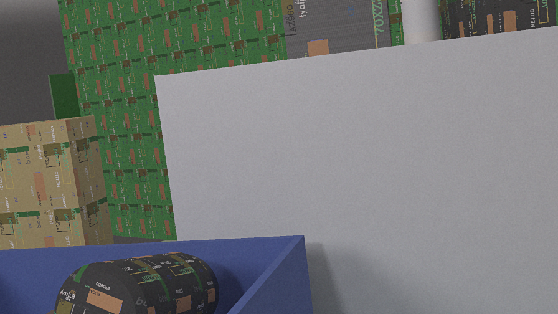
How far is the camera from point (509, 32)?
0.611m

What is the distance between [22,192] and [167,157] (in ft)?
0.610

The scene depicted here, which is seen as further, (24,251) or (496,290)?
(24,251)

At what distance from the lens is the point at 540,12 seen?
0.647m

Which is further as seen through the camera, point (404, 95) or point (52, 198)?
point (52, 198)

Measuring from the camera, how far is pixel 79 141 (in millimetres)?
728

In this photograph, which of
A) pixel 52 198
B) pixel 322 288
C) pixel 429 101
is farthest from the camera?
pixel 52 198

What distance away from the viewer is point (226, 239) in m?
0.639

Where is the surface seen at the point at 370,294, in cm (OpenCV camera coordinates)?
(9.6, 14.4, 67.0)

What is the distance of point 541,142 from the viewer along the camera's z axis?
62.1 centimetres

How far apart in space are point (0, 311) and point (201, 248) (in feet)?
0.863

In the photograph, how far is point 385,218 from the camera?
2.151 feet

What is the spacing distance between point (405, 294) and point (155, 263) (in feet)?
0.942

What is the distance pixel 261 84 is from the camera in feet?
2.154

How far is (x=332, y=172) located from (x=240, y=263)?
0.432ft

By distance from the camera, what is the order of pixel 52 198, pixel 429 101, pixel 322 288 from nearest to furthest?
pixel 429 101, pixel 322 288, pixel 52 198

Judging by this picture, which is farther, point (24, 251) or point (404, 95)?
point (24, 251)

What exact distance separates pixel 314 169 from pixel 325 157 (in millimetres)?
16

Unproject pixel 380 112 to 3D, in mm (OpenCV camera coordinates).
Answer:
(102, -45, 641)

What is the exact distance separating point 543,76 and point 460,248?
7.40 inches

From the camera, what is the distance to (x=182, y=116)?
2.214 feet

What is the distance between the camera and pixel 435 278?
0.656 m

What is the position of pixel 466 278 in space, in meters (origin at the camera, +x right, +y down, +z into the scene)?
(0.192, 0.125, 0.651)
